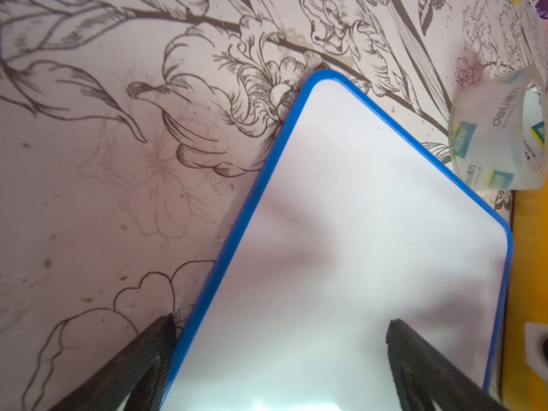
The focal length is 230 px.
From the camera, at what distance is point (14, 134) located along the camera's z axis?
0.247ft

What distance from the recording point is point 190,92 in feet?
0.328

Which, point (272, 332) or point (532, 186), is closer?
point (272, 332)

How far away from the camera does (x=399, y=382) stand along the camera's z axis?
3.42 inches

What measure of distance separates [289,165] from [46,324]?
0.111 meters

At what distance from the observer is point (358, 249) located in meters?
0.143

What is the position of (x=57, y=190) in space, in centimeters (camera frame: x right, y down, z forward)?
(-7.3, -0.5, 8.1)

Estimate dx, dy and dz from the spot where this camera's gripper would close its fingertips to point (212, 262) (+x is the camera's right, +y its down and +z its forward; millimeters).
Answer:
(-32, -24, 10)

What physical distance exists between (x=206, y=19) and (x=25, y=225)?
0.100m

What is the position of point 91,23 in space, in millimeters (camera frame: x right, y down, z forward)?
(-65, -61, 83)

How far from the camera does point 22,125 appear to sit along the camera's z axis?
7.6cm

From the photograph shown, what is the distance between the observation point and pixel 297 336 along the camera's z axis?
128mm

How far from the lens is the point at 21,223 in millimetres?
77

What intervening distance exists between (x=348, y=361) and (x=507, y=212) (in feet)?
1.044

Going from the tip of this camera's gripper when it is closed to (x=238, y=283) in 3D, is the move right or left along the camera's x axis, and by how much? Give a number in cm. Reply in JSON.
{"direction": "left", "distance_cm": 2.1}

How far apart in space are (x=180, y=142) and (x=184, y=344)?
0.079 meters

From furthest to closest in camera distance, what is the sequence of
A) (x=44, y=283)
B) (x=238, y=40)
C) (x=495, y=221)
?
(x=495, y=221)
(x=238, y=40)
(x=44, y=283)

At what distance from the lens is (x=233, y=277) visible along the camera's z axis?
111 millimetres

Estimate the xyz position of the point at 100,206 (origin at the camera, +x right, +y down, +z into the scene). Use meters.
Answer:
(-0.063, 0.000, 0.086)

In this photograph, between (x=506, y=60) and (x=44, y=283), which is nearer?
(x=44, y=283)

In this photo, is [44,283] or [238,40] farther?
[238,40]

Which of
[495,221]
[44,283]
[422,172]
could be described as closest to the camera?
[44,283]

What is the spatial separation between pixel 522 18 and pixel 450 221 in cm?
35.3

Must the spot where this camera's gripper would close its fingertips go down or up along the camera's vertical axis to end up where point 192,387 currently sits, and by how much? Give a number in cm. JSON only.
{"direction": "down", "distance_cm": 2.6}

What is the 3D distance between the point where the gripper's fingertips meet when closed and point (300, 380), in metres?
0.055

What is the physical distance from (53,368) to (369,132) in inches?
7.21

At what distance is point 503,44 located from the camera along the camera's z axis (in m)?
0.281
